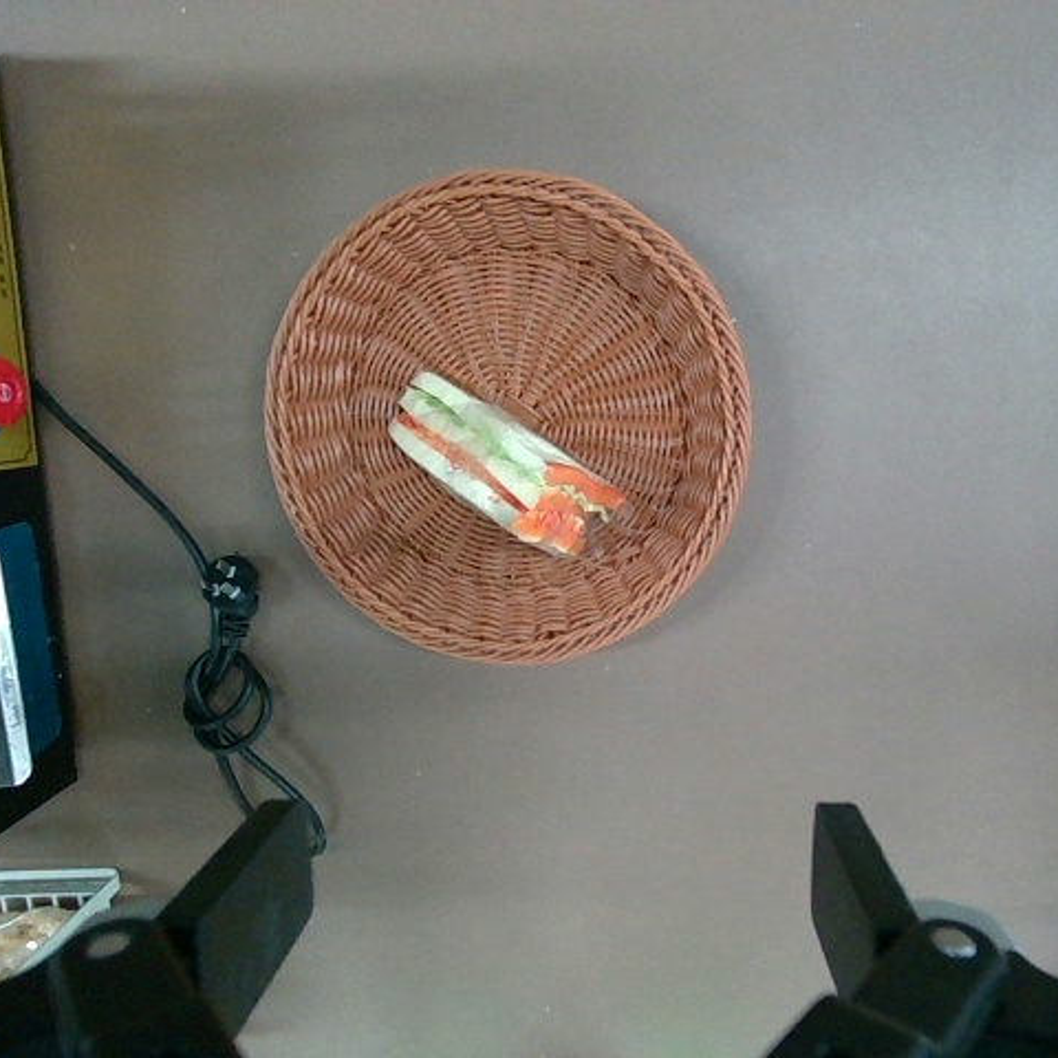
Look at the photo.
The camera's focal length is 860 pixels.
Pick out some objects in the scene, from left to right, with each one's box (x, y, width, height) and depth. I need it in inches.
- brown wicker basket: [267, 172, 482, 491]; 21.0 in
- wrapped sandwich: [390, 373, 236, 185]; 18.2 in

